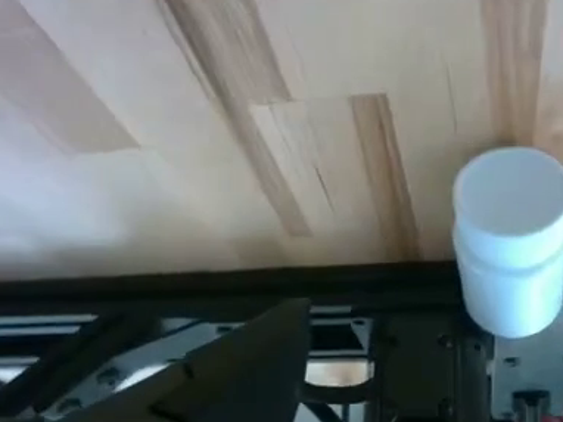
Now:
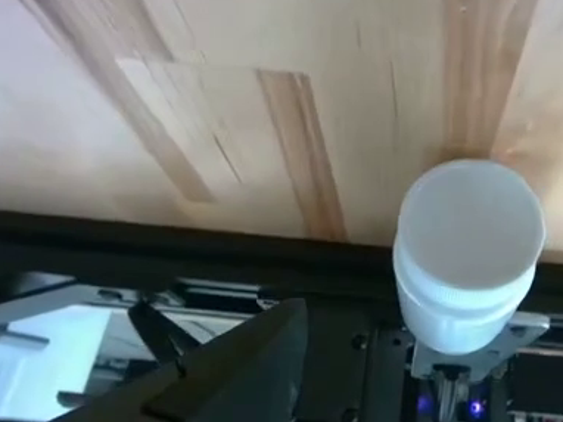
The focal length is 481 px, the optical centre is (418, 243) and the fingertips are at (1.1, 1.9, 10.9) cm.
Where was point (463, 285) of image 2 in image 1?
[511, 234]
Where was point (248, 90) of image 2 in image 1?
[343, 117]
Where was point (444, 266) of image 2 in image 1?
[493, 224]
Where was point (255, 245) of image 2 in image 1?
[346, 273]
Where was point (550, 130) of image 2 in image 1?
out of view
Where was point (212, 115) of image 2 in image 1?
[316, 147]
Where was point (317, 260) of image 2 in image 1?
[398, 276]
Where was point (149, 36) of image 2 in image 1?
[275, 81]
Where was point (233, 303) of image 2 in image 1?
[337, 334]
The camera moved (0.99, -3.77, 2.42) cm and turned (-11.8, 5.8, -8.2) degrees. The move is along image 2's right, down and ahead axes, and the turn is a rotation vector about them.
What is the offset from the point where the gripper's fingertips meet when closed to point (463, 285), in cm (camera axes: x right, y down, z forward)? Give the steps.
Match in image 1: (511, 234)
Lens distortion: small
Corrected for the turn = (511, 234) rotated by (11.8, -5.8, 8.2) degrees = (470, 144)
Parallax in y = 144 - 285 = -141 px
Pixels from centre = 144 - 243 = -99 px
Depth = (focal length × move down - pixels from centre × move ahead) / parallax = (481 × (-3.77) - (-99) × 2.42) / (-141) = (-1813.37 - (-239.58)) / (-141) = -1573.79 / (-141) = 11.2 cm
Right of the camera = (x - centre x) × depth / focal length = (463 - 418) × 11.2 / 481 = 1.0 cm
Down from the camera = (y - centre y) × depth / focal length = (285 - 243) × 11.2 / 481 = 1.0 cm
Offset = (right, down, depth) - fingertips = (1.0, 1.0, 11.2) - (1.1, 1.9, 10.9) = (-0.1, -0.9, 0.3) cm
Would the fingertips close on that exact spot? yes
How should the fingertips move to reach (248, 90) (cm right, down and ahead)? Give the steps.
Match in image 1: (343, 117)
Lens distortion: small
Corrected for the turn = (343, 117) rotated by (11.8, -5.8, 8.2) degrees = (312, -15)
Parallax in y = -15 - 90 = -105 px
Pixels from centre = -15 - 243 = -258 px
Depth = (focal length × move down - pixels from centre × move ahead) / parallax = (481 × (-3.77) - (-258) × 2.42) / (-105) = (-1813.37 - (-624.36)) / (-105) = -1189.01 / (-105) = 11.3 cm
Right of the camera = (x - centre x) × depth / focal length = (248 - 418) × 11.3 / 481 = -4.0 cm
Down from the camera = (y - centre y) × depth / focal length = (90 - 243) × 11.3 / 481 = -3.6 cm
Offset = (right, down, depth) - fingertips = (-4.0, -3.6, 11.3) - (1.1, 1.9, 10.9) = (-5.1, -5.5, 0.4) cm
Would the fingertips close on that exact spot? no
